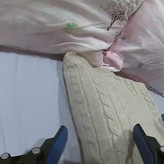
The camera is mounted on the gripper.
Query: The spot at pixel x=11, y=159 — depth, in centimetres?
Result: Looks like 6.5 cm.
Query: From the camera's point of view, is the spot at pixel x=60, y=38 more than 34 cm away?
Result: no
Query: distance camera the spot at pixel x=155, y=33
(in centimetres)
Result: The spot at pixel x=155, y=33 sits about 26.5 cm away.
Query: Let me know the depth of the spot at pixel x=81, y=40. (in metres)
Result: 0.237 m from the camera.
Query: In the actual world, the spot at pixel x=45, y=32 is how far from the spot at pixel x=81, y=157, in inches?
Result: Best guess: 8.6 in.
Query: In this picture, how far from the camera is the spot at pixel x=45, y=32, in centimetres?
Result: About 19.9 cm.
